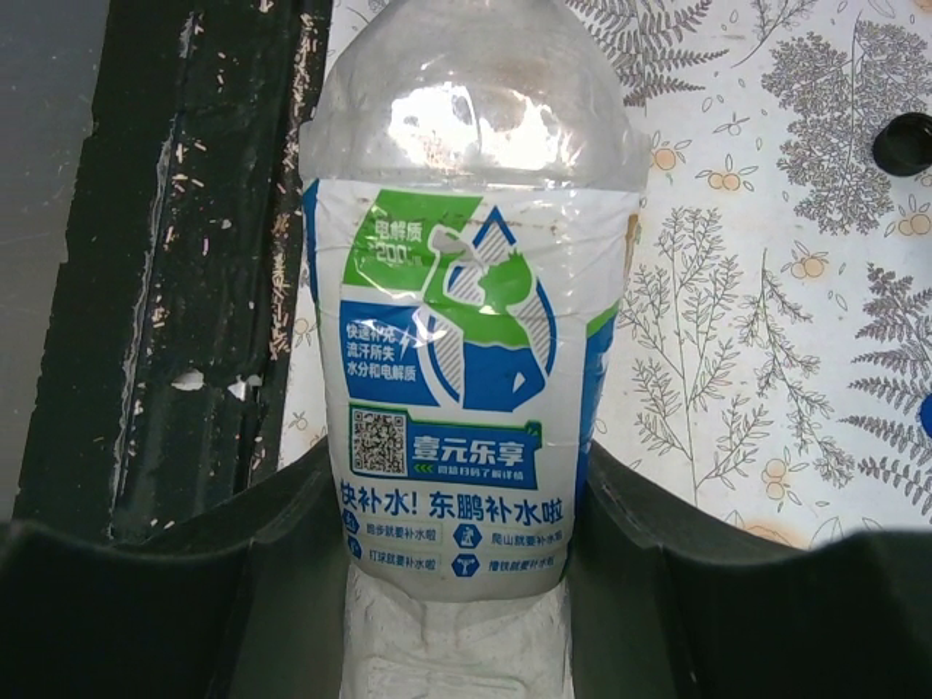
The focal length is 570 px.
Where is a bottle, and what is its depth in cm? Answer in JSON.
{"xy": [474, 156], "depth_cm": 8.5}
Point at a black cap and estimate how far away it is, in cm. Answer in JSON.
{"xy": [905, 144], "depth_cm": 29.2}
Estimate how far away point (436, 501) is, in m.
0.095
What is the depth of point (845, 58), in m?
0.313
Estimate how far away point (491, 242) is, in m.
0.085
